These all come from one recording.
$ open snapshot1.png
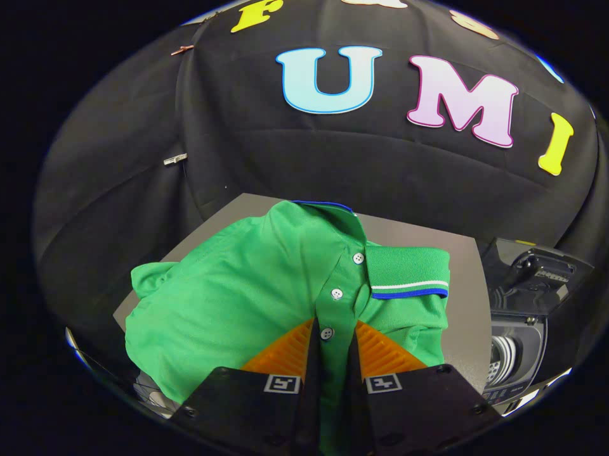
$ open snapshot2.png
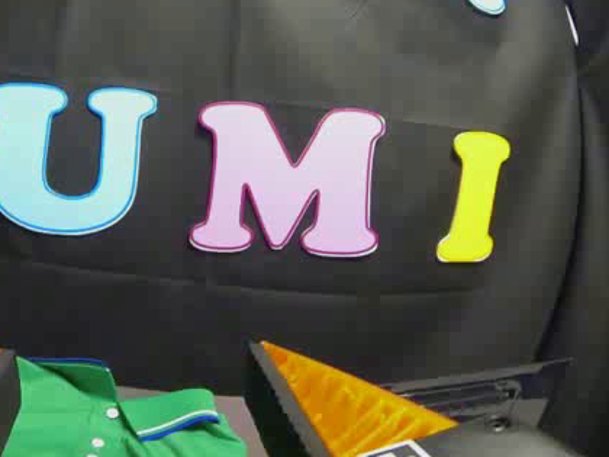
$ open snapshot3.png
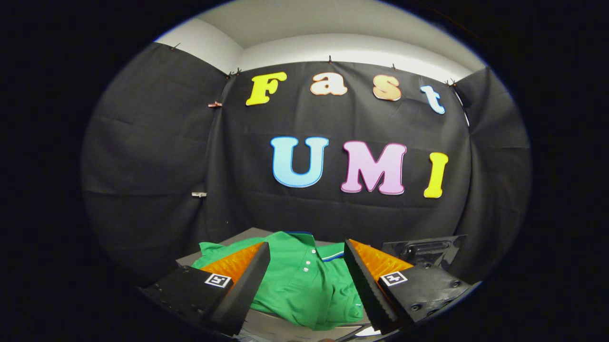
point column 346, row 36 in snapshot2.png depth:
99.5 cm
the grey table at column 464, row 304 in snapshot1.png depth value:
14.9 cm
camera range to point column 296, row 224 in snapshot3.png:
96.5 cm
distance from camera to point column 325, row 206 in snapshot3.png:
92.6 cm
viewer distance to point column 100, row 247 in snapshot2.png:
89.8 cm
